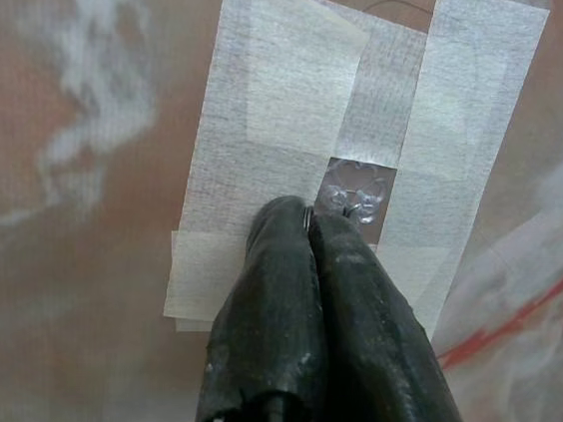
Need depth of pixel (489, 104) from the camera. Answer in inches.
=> 5
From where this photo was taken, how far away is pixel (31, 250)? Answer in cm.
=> 10
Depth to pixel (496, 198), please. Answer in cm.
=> 13
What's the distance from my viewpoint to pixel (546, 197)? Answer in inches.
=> 6
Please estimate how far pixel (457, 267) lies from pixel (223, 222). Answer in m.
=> 0.09
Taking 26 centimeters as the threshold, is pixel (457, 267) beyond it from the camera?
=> no
